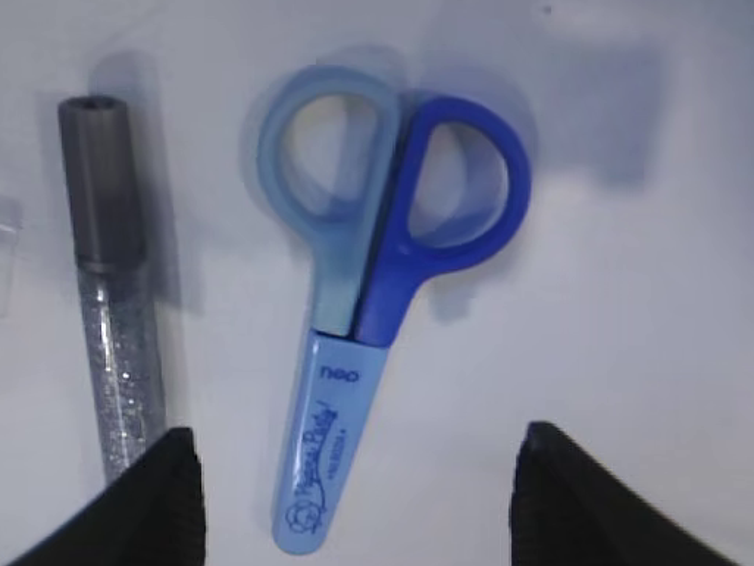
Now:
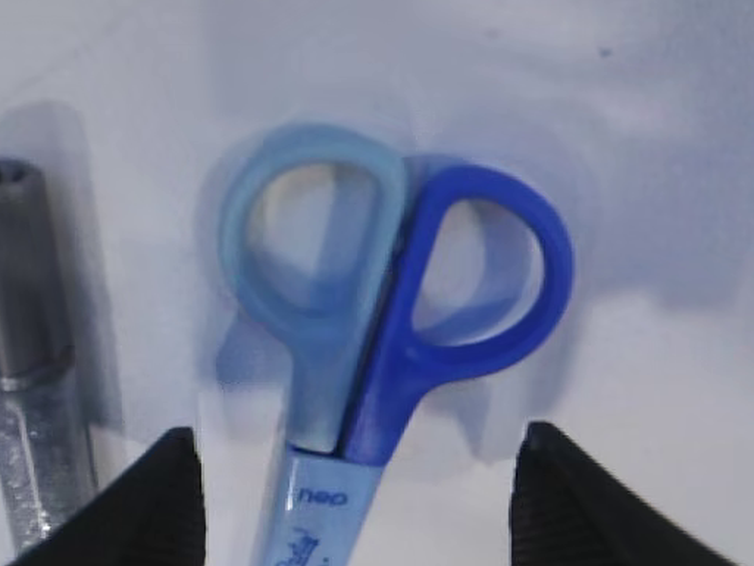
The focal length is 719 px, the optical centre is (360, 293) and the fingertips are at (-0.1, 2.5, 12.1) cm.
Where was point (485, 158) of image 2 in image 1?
[461, 92]
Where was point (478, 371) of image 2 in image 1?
[460, 264]
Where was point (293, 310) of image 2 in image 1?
[315, 218]
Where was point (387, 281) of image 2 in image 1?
[387, 193]
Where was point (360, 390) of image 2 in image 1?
[369, 284]
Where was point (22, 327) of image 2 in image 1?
[110, 221]
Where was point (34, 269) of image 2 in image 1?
[118, 179]
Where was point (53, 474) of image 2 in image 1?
[128, 348]
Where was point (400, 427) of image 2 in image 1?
[401, 314]
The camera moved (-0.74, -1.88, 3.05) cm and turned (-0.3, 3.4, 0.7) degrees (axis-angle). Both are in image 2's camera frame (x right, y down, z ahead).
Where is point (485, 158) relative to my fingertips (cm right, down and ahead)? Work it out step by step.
In image 1: (461, 92)
Lens distortion: small
With the camera's turn undone = (461, 92) rotated by (0.3, -3.4, -0.7) degrees = (415, 88)
Disparity in x = 415 − 485 = -70 px
Pixels from centre = 415 − 360 = 55 px
Depth = (focal length × move right − pixels from centre × move ahead) / disparity = (719 × (-0.74) − 55 × 3.05) / (-70) = (-532.06 − 167.75) / (-70) = -699.81 / (-70) = 10.0 cm
Right of the camera = (x − centre x) × depth / focal length = (485 − 360) × 10.0 / 719 = 1.7 cm
Down from the camera = (y − centre y) × depth / focal length = (158 − 293) × 10.0 / 719 = -1.9 cm
From the fingertips = (right, down, depth) − fingertips = (1.7, -1.9, 10.0) − (-0.1, 2.5, 12.1) = (1.8, -4.4, -2.1) cm
If I closed now, would that point be between the fingertips? no
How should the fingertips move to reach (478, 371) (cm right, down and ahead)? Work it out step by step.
In image 1: (460, 264)
Lens distortion: small
With the camera's turn undone = (460, 264) rotated by (0.3, -3.4, -0.7) degrees = (416, 259)
Disparity in y = 259 − 371 = -112 px
Pixels from centre = 259 − 293 = -34 px
Depth = (focal length × move down − pixels from centre × move ahead) / disparity = (719 × (-1.88) − (-34) × 3.05) / (-112) = (-1351.72 − (-103.7)) / (-112) = -1248.02 / (-112) = 11.1 cm
Right of the camera = (x − centre x) × depth / focal length = (478 − 360) × 11.1 / 719 = 1.8 cm
Down from the camera = (y − centre y) × depth / focal length = (371 − 293) × 11.1 / 719 = 1.2 cm
From the fingertips = (right, down, depth) − fingertips = (1.8, 1.2, 11.1) − (-0.1, 2.5, 12.1) = (1.9, -1.3, -1.0) cm
If I closed now, would that point be between the fingertips? maybe
